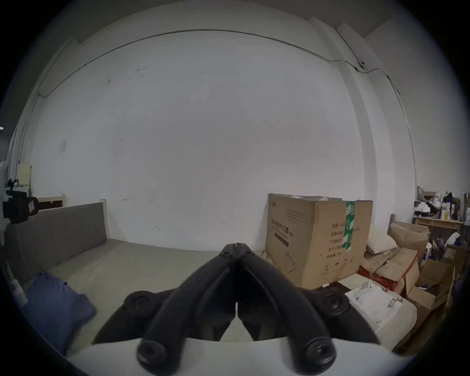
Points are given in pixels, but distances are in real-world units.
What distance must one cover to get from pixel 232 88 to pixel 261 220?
1.226 m

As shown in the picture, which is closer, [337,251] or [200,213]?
[337,251]

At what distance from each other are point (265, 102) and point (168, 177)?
3.579 ft

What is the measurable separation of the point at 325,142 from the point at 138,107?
1.894 metres

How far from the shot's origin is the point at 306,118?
116.5cm

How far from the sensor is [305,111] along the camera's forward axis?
3.818ft

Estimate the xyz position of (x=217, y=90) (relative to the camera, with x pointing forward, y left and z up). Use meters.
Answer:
(1.066, 0.159, 0.898)

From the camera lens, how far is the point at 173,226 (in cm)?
103.5

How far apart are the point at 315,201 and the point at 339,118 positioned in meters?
1.438

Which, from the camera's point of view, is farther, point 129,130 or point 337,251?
point 129,130

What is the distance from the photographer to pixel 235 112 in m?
1.088

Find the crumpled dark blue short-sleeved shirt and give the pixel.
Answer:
[54, 303]

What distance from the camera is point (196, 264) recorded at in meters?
0.833

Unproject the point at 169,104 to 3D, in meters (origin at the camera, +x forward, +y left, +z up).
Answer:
(1.017, 0.586, 0.746)

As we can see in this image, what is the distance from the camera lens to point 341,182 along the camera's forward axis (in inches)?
48.05

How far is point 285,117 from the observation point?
1140 mm

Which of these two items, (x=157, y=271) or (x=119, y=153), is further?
(x=119, y=153)

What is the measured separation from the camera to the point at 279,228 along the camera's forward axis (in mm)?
891
